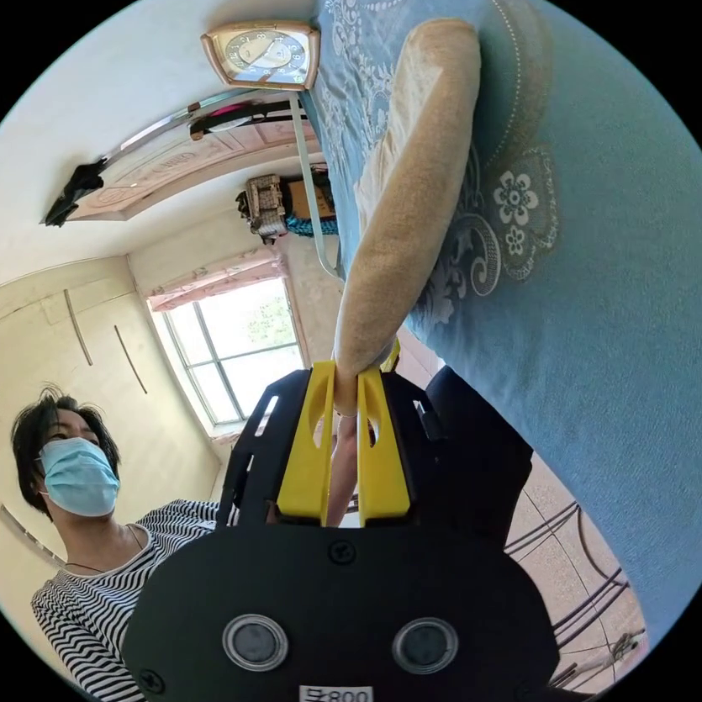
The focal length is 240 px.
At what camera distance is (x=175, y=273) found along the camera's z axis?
8.048ft

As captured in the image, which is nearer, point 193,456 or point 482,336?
point 482,336

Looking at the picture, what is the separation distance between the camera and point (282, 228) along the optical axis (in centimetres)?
197.2

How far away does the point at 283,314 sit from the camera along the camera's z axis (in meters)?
3.013

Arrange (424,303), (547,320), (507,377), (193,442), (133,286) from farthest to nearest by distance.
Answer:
(193,442) → (133,286) → (424,303) → (507,377) → (547,320)

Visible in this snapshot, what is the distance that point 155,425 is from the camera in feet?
7.788

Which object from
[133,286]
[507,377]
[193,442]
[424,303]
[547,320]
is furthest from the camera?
[193,442]

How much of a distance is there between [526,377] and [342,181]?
0.670 metres

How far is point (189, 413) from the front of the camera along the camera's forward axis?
3170mm

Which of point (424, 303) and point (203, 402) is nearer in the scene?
point (424, 303)

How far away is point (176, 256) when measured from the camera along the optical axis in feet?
7.786

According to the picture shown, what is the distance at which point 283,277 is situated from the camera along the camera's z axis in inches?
103.39

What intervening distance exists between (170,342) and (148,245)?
1415 mm

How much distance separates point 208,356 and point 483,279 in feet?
12.146

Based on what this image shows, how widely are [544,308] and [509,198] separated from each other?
0.060 meters

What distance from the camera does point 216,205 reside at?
1.990 m

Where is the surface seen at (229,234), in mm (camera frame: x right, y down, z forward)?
(-1396, -1382, 2386)

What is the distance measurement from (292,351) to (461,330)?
324.5cm

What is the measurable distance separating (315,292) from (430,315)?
274.8 centimetres

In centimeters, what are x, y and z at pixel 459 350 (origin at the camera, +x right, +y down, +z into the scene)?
(8.9, -0.2, 18.4)

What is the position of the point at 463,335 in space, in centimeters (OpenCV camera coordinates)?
(8.9, -1.3, 17.7)

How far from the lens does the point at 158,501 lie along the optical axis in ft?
6.378

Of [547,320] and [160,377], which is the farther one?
[160,377]
